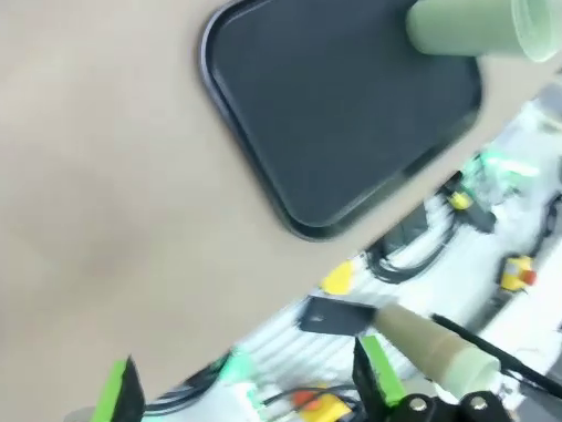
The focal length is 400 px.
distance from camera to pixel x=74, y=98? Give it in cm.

29.2 cm.

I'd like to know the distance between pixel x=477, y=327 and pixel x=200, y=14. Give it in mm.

975 mm.

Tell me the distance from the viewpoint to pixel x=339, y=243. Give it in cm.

45.4 cm.

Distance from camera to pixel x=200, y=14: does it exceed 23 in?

Nope.

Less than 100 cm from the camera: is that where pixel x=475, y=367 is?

Yep.

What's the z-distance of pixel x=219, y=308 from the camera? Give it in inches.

16.1 in.

